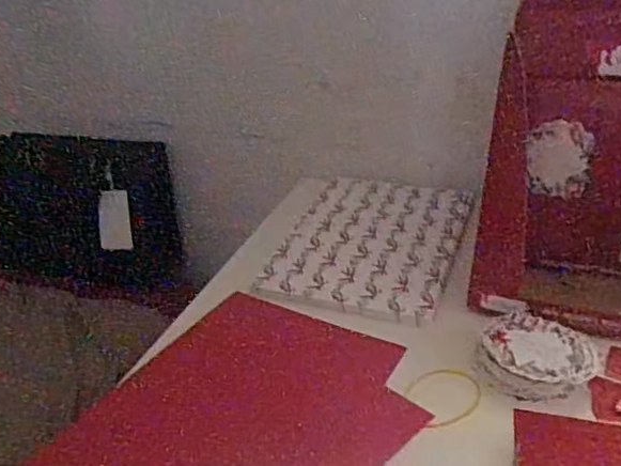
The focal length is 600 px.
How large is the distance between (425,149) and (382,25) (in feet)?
0.547

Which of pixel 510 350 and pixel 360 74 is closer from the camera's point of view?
pixel 510 350

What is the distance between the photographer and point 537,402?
1.452 feet

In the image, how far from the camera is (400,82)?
76.5cm

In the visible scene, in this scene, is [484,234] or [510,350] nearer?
[510,350]

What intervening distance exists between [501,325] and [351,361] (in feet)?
0.409

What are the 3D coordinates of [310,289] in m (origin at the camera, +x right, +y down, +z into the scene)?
(0.000, 0.053, 0.567)

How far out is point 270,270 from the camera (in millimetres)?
597

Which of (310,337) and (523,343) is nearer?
(523,343)

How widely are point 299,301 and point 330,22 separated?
14.59 inches

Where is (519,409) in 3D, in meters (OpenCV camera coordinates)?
(0.151, 0.127, 0.437)

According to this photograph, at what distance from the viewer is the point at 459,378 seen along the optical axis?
464mm

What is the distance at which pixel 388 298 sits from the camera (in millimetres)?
551

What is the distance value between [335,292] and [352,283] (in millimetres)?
22

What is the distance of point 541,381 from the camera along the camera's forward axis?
42.9 cm

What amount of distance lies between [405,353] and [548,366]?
0.108m

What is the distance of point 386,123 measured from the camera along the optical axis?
2.589ft

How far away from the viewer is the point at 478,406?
1.449 feet

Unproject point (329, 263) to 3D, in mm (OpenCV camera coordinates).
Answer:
(20, 31, 607)

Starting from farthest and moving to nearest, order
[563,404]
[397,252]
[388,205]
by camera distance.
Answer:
[388,205]
[397,252]
[563,404]

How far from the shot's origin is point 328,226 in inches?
26.33

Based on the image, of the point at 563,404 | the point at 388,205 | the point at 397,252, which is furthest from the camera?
the point at 388,205

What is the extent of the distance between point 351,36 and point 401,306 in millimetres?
371
